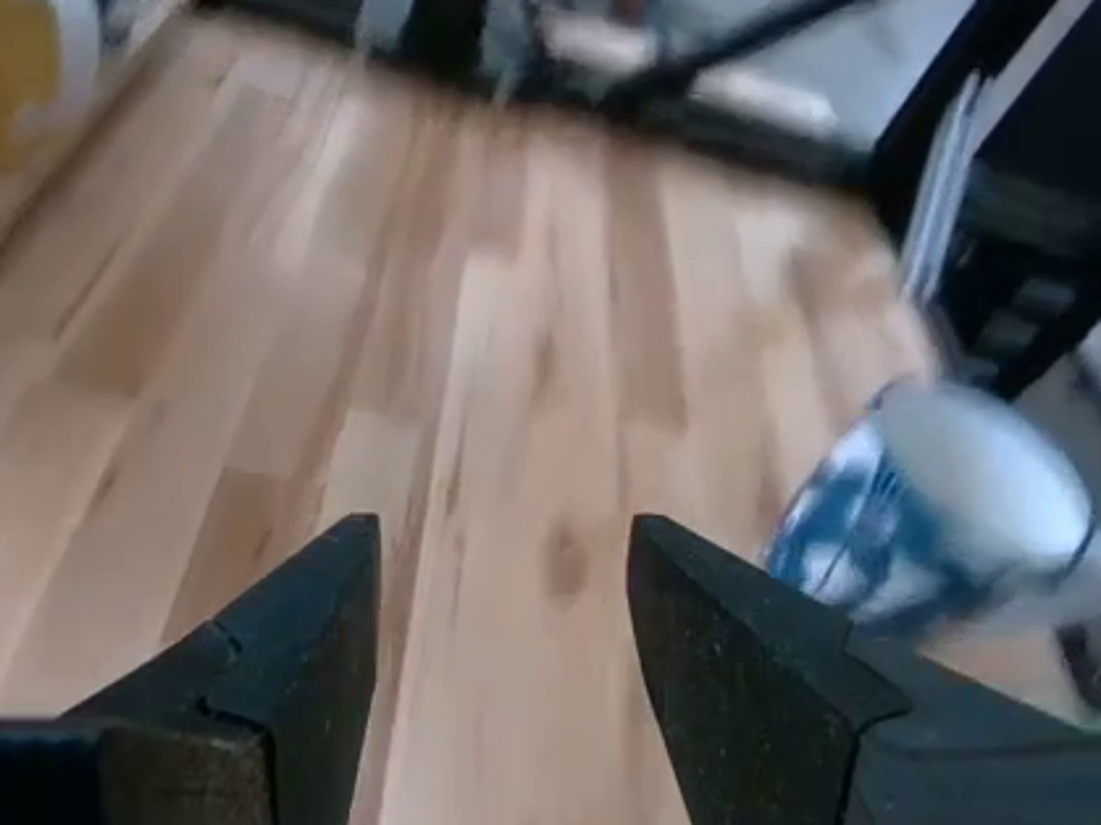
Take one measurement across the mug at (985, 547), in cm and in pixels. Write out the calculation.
Actual size ≈ 12.4 cm
Endpoints: (832, 455), (1095, 614)
Size in the image = √((1095 - 832)² + (614 - 455)²) = 307 px
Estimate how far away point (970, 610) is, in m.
0.310
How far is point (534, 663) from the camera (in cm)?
33.3
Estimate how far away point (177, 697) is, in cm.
6.1
